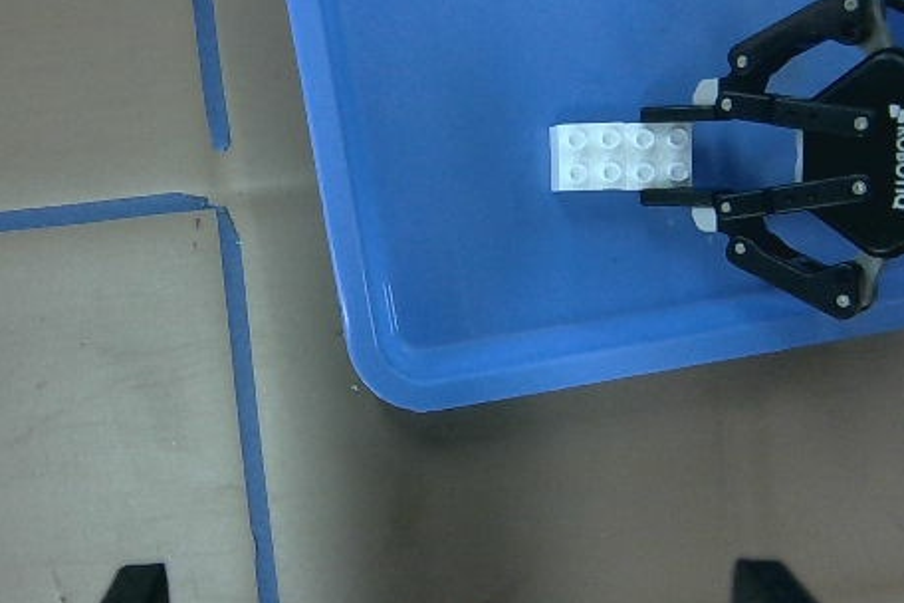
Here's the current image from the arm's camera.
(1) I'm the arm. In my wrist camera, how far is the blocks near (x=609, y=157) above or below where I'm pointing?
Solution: Up by 6.8 cm
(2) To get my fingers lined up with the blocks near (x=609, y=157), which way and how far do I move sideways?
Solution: Right by 9.5 cm
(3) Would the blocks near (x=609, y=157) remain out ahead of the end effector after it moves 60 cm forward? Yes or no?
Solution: No
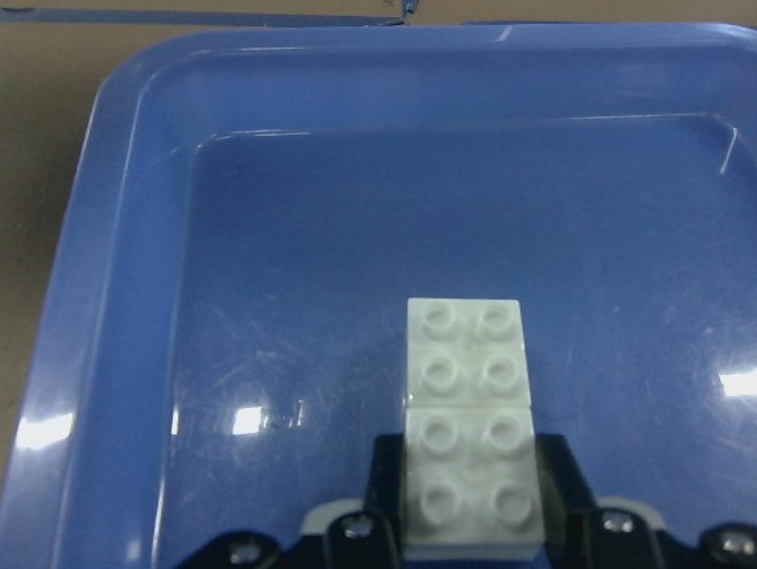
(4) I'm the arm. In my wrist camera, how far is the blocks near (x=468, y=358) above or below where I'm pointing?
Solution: Up by 3.0 cm
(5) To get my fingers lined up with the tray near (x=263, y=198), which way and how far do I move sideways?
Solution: Left by 6.9 cm
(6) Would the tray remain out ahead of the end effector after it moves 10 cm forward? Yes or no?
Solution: No
